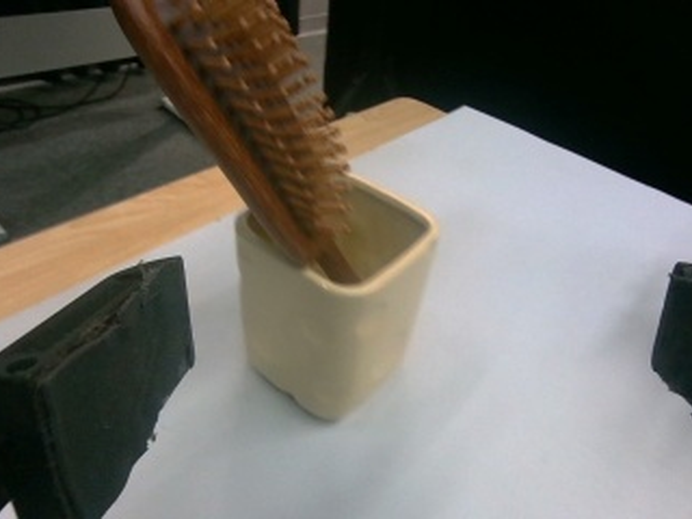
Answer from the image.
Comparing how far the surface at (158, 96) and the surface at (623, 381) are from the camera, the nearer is the surface at (623, 381).
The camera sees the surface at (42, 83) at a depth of 74.1 inches.
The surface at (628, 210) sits 18.6 inches from the camera.
